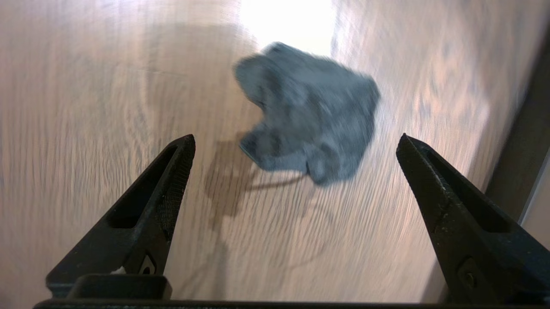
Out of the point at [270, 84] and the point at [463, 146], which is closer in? The point at [270, 84].
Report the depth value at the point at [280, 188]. 0.331 m.
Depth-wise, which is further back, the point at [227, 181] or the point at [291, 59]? The point at [227, 181].
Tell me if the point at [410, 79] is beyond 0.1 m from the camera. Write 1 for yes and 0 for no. 1
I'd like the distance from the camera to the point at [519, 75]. 0.310 m.
